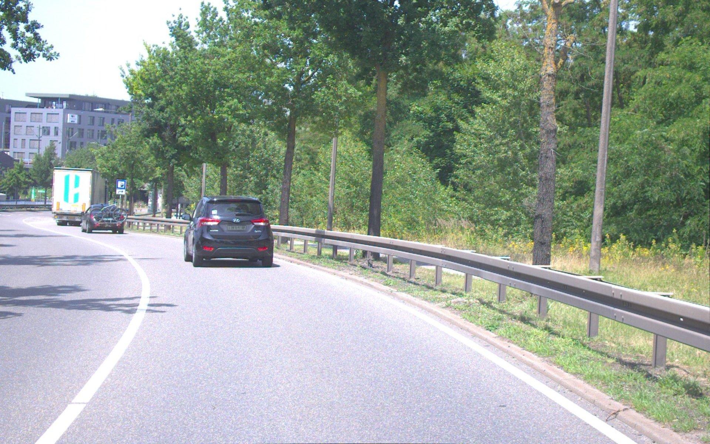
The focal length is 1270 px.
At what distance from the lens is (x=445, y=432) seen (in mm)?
8443

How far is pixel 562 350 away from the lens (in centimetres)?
1207

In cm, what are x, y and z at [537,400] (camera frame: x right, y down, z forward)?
(143, 140, 980)

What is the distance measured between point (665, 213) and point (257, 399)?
91.1ft

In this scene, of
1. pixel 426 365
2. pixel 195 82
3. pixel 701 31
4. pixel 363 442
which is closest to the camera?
pixel 363 442

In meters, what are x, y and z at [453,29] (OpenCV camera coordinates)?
(2.27, -4.20, 28.47)

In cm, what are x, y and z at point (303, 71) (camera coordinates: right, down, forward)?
(-153, -449, 3916)

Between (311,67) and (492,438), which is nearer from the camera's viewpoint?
(492,438)

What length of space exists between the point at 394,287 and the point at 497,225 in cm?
2318

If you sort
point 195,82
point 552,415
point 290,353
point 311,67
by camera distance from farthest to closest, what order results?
point 195,82 → point 311,67 → point 290,353 → point 552,415

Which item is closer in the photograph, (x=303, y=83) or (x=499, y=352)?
(x=499, y=352)

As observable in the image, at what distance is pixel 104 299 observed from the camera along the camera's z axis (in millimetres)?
18886

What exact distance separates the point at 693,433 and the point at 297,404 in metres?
3.05

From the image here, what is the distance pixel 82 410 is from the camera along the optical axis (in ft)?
30.2

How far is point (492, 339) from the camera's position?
44.6 feet

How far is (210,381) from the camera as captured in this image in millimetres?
10710

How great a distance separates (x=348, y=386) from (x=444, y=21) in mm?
19222

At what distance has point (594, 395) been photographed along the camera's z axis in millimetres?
9730

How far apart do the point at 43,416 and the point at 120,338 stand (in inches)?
191

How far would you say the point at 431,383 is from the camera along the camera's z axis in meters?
10.7

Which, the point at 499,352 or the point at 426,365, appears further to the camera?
the point at 499,352

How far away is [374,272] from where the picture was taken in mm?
24330

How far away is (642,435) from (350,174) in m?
50.5
